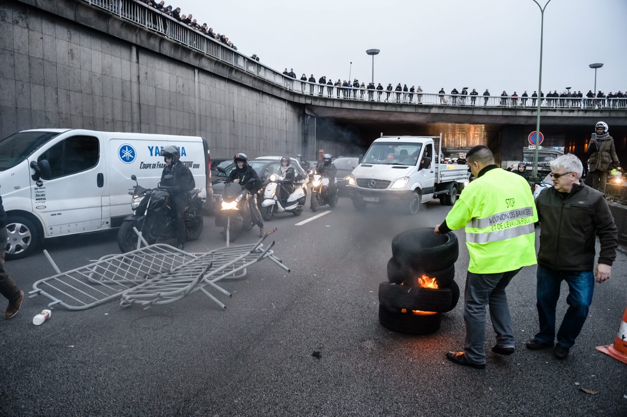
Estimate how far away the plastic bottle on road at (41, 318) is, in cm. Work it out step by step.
Edge pixels: (33, 323), (50, 310)
Actual size ≈ 21.1 cm
Size in the image = √((50 - 33)² + (323 - 310)²) = 21 px
Focal length ≈ 460 px
Distance = focal length · actual size / size in the image = 460 · 21.1 / 21 = 462.2 cm
